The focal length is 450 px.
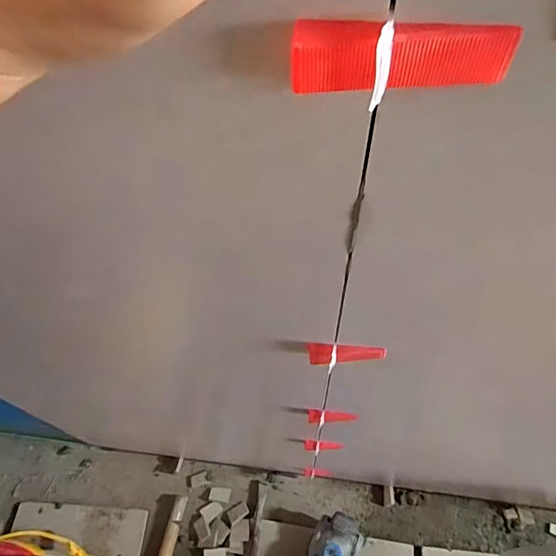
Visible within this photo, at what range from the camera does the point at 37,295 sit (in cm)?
104.3

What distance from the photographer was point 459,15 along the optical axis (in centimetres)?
16.5

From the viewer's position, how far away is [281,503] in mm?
1111

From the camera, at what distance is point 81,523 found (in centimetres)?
110.2

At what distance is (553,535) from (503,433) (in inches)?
11.03

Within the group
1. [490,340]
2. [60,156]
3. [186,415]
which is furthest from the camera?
[186,415]

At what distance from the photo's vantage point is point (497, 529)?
1072 millimetres

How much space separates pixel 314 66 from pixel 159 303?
1087 mm

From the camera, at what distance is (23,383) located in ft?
3.479

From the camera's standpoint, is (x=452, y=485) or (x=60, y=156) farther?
(x=452, y=485)

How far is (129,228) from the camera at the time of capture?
113.1 centimetres

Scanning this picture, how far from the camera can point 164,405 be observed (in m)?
1.193

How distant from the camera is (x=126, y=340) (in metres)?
1.168

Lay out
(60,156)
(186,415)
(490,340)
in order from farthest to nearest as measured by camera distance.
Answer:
(186,415)
(490,340)
(60,156)

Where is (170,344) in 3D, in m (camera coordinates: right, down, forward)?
(-0.288, 0.177, 1.198)

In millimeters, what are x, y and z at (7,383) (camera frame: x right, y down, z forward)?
(-624, 244, 1038)

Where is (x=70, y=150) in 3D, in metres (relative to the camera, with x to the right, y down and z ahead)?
(-0.438, -0.269, 0.952)

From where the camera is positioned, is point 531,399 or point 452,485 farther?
point 452,485

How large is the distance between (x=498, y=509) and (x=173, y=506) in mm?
805

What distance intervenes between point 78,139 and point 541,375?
1.132 metres

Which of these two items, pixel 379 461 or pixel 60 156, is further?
pixel 379 461

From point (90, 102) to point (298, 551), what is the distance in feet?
3.603

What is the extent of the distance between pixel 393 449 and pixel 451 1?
44.84 inches
